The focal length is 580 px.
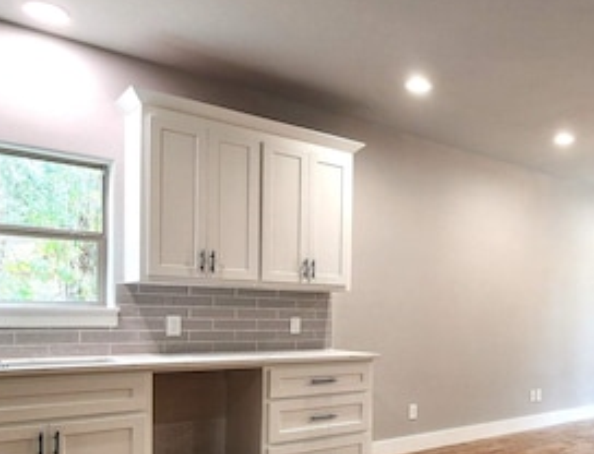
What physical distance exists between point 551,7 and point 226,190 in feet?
7.23

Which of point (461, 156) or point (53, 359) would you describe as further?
point (461, 156)

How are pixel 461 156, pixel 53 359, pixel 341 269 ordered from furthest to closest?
pixel 461 156 → pixel 341 269 → pixel 53 359

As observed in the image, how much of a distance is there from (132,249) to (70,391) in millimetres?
981

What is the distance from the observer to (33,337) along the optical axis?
3718mm

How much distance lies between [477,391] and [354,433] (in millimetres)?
1894

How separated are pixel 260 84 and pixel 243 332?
1734 millimetres

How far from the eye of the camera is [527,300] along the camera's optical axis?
18.7 feet

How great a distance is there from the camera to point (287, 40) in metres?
3.74

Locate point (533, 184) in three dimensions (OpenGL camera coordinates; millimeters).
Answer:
(2514, 472, -5922)

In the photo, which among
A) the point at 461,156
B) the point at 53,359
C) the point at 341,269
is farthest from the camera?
the point at 461,156

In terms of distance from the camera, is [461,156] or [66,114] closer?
[66,114]

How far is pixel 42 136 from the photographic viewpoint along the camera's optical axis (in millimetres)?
3933

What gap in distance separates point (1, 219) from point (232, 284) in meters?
1.25

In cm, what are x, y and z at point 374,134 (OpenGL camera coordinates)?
(69, 75, -503)

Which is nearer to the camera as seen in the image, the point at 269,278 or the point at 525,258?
the point at 269,278

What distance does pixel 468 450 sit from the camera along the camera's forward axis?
469 centimetres

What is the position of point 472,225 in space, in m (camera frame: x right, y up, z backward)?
(1.69, 0.02, -5.43)

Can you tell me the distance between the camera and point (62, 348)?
3782mm

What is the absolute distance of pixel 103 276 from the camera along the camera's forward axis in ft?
13.2

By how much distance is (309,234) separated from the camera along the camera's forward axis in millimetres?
4250

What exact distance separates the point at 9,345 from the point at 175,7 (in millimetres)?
2027

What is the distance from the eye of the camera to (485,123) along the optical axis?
187 inches
